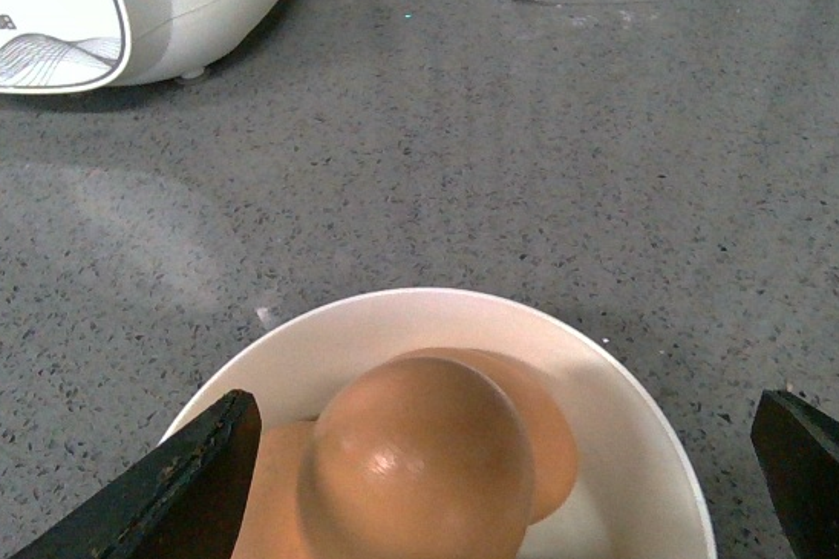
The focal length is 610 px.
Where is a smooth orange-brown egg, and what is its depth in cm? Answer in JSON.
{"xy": [417, 474], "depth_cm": 8.9}
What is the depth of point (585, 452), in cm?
14.7
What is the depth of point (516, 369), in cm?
14.9
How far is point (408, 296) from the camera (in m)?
0.153
